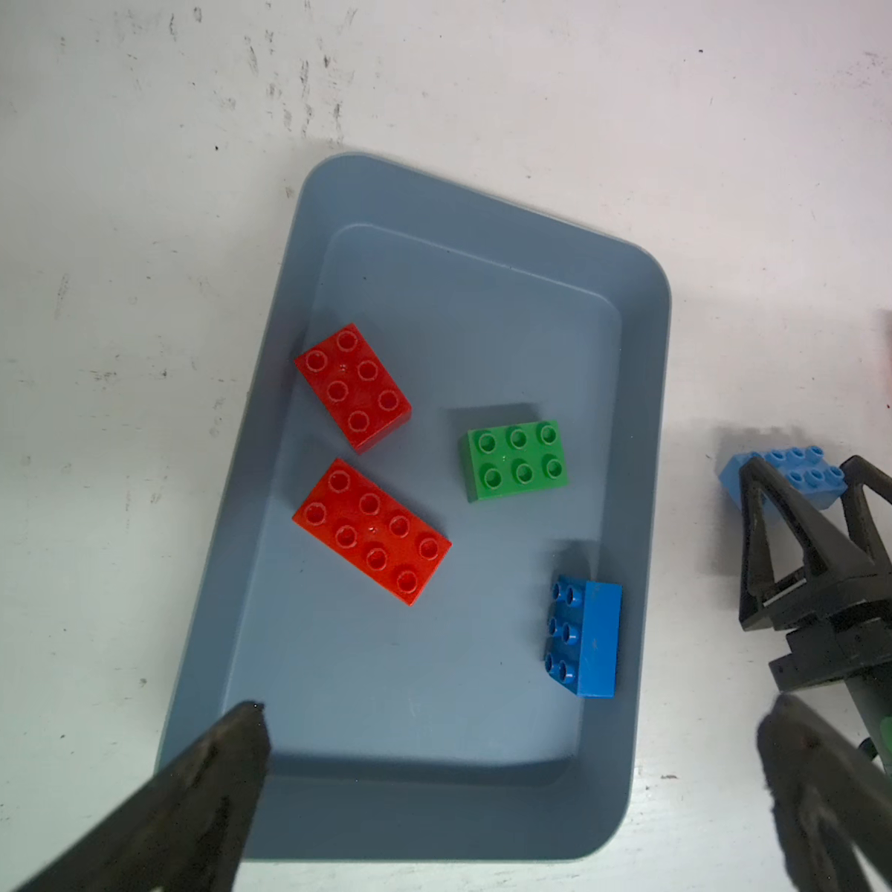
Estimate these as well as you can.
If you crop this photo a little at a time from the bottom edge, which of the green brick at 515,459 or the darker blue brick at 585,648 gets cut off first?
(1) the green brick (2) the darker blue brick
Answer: 2
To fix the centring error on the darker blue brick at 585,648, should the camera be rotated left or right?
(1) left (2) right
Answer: 2
